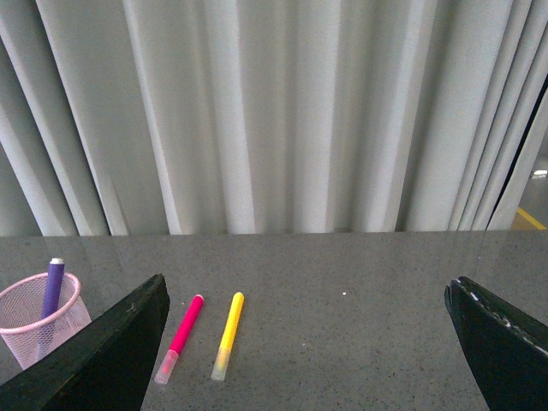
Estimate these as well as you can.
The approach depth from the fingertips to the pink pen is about 211 mm.
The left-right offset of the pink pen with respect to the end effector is 127 mm left.
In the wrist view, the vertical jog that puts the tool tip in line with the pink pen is 287 mm down.
